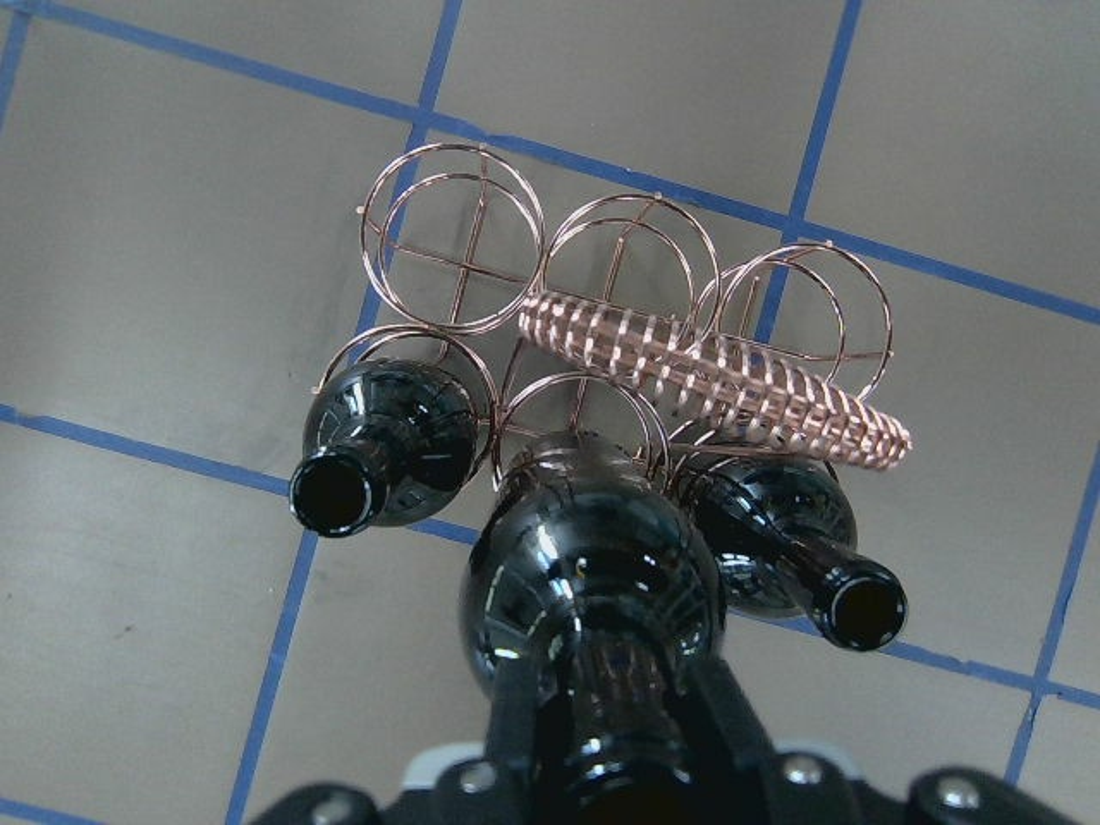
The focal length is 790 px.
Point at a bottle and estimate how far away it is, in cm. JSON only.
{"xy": [391, 425], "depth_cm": 28.7}
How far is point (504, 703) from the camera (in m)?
0.137
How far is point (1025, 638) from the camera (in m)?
0.513
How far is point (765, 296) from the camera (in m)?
0.493
